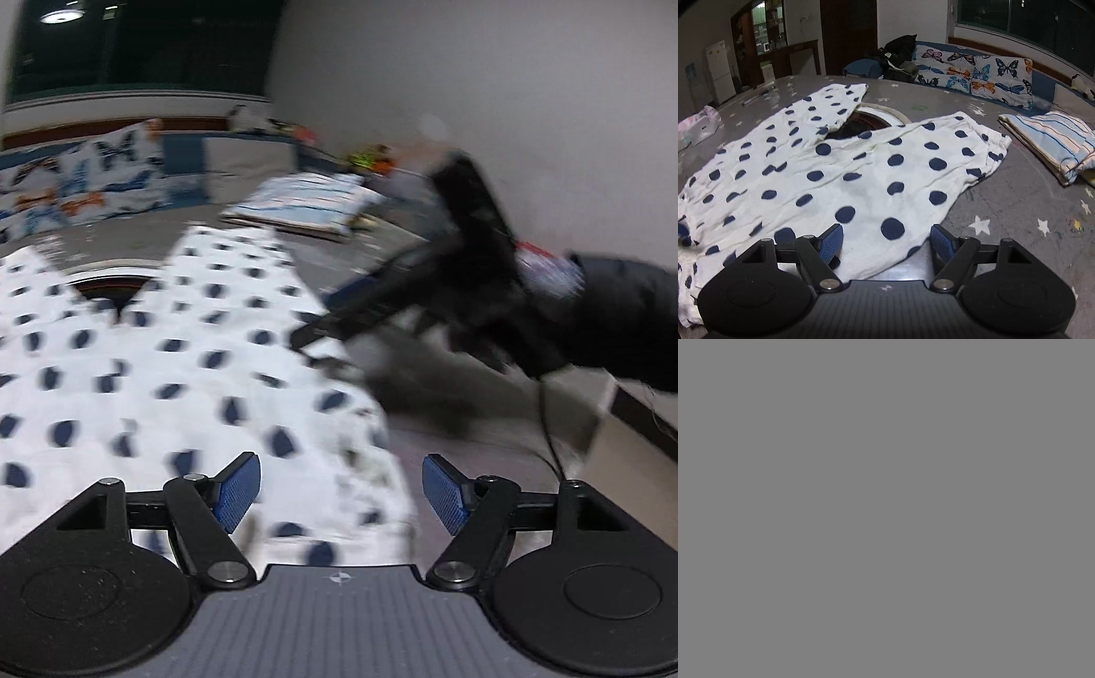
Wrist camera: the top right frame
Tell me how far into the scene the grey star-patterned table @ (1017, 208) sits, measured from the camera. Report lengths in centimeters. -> From the viewpoint of this photo, the grey star-patterned table @ (1017, 208) is 18.5 centimetres away.
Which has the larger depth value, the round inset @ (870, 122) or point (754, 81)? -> From the camera's viewpoint, the farther of the round inset @ (870, 122) and point (754, 81) is point (754, 81).
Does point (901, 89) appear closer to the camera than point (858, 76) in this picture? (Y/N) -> Y
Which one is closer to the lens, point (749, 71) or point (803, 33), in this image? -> Looking at point (749, 71) and point (803, 33), the camera sits closer to point (803, 33).
